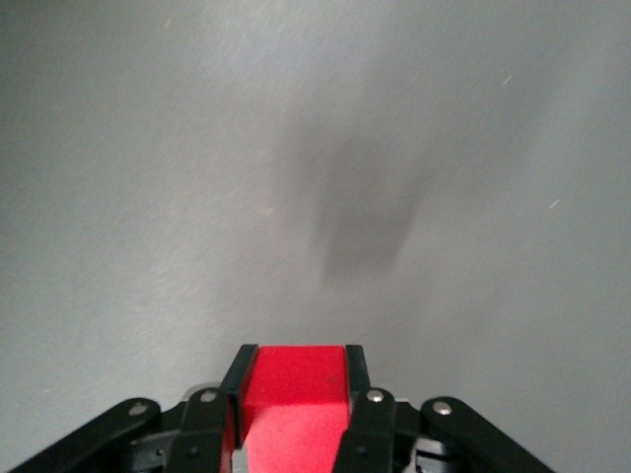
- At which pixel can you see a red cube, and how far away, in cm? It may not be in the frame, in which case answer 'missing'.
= (x=294, y=395), 12.6 cm
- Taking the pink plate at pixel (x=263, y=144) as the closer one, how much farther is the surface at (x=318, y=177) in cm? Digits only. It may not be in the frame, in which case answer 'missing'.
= missing
